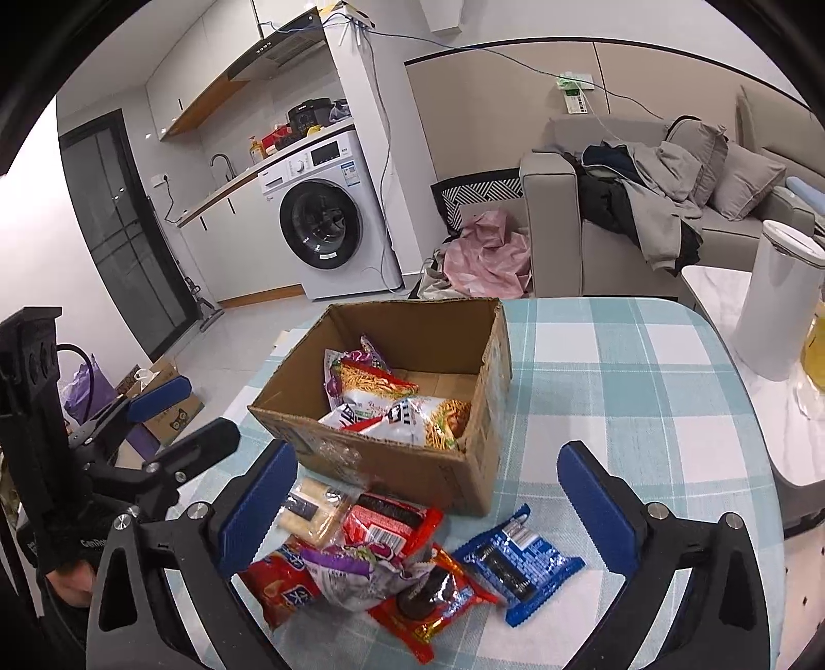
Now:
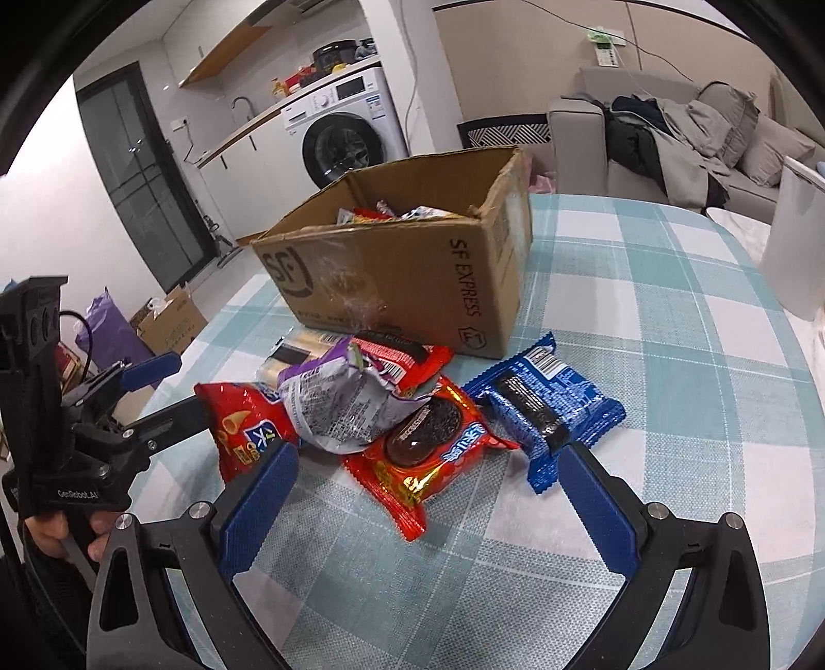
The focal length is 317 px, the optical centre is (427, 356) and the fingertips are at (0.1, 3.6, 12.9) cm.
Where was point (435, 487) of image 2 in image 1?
[438, 629]
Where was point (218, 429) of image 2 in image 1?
[260, 593]
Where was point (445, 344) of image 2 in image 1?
[435, 505]
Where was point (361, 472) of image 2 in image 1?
[380, 618]
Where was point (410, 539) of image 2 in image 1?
[423, 662]
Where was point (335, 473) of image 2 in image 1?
[359, 615]
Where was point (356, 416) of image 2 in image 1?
[371, 584]
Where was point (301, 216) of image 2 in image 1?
[291, 367]
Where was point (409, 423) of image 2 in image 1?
[414, 587]
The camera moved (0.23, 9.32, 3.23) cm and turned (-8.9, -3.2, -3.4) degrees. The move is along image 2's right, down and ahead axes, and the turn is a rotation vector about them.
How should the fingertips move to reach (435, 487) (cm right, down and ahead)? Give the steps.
In image 1: (438, 629)
Lens distortion: too large to triangulate
Depth by eye ≈ 13.8 cm
Right of the camera ≈ 0.4 cm
Down from the camera ≈ 6.1 cm
From the fingertips = (right, down, depth) - fingertips = (0.4, 6.1, 13.8) - (0.1, 3.6, 12.9) = (0.3, 2.5, 0.9) cm
Between the fingers? no
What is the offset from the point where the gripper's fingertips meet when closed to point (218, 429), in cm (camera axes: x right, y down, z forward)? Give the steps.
In image 1: (260, 593)
Lens distortion: too large to triangulate
Depth by eye ≈ 14.8 cm
Right of the camera ≈ -11.9 cm
Down from the camera ≈ 4.2 cm
From the fingertips = (right, down, depth) - fingertips = (-11.9, 4.2, 14.8) - (0.1, 3.6, 12.9) = (-12.0, 0.6, 1.9) cm
Between the fingers? no
